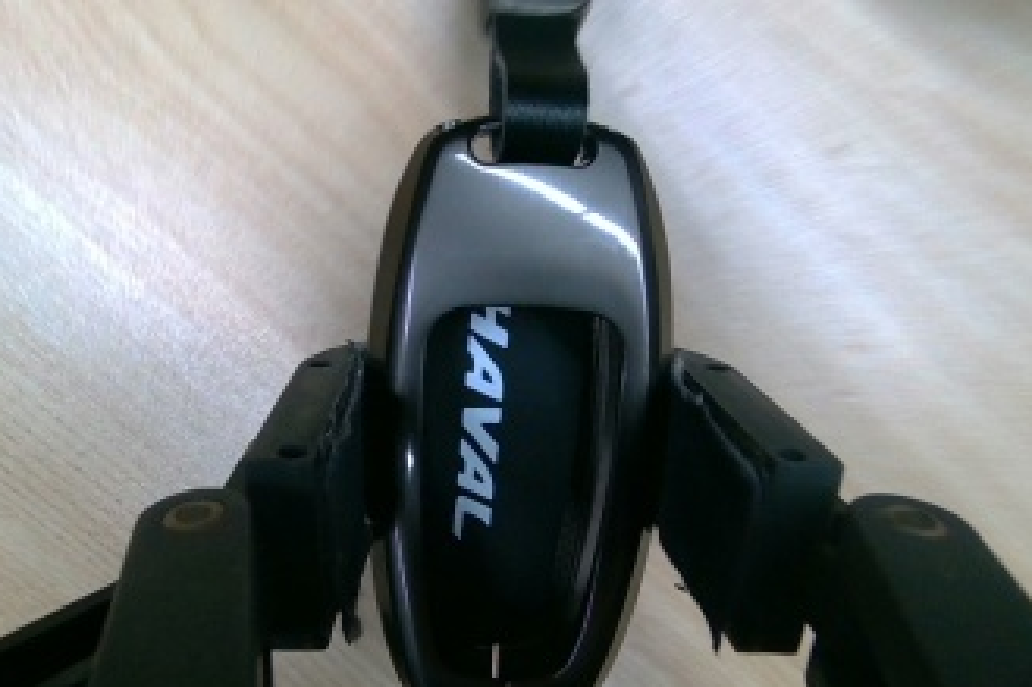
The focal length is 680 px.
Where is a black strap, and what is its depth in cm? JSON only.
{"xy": [541, 76], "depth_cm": 7.7}
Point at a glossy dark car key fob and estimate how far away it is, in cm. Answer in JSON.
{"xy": [516, 340], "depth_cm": 8.2}
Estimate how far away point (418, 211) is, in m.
0.080
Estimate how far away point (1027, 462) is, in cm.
13.1
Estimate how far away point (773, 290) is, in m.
0.124
